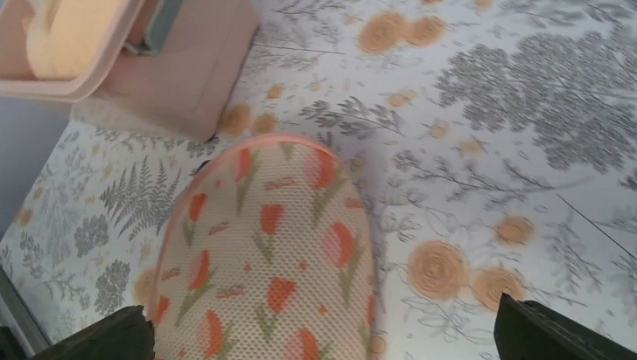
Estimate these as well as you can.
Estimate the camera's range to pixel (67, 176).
Pixel (67, 176) sits about 539mm away.
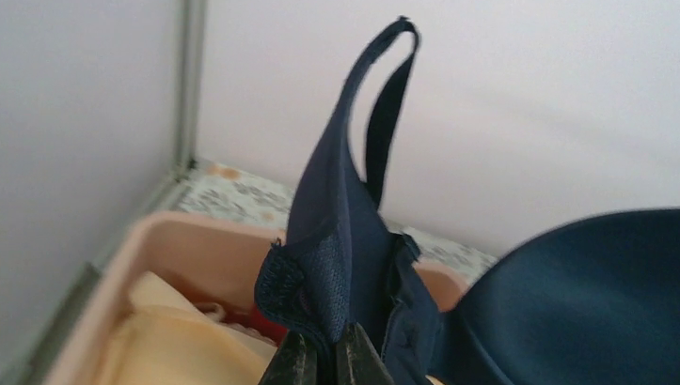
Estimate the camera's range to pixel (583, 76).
Pixel (583, 76) sits about 496mm away.
